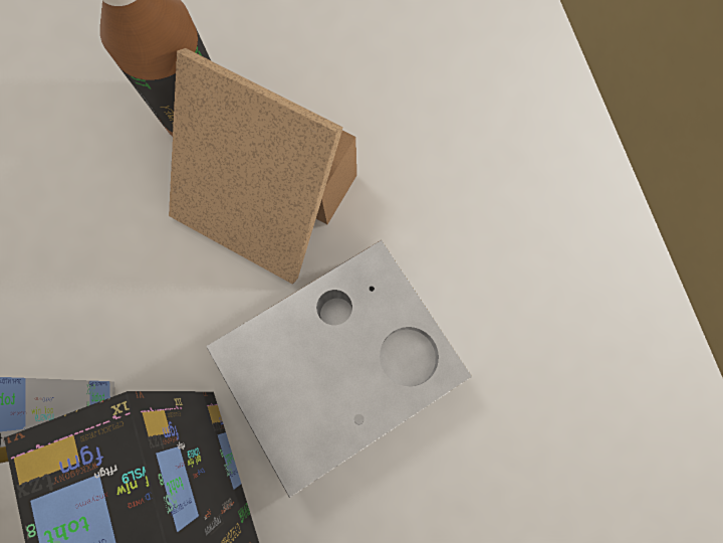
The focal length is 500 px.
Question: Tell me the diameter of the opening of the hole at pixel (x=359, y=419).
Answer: around 0.7 cm

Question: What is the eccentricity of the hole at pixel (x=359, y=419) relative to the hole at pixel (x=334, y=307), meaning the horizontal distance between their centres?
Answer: around 8.3 cm

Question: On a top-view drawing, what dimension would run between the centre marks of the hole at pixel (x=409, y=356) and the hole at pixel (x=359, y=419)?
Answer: around 5.8 cm

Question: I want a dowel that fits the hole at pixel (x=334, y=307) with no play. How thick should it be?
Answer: around 2.7 cm

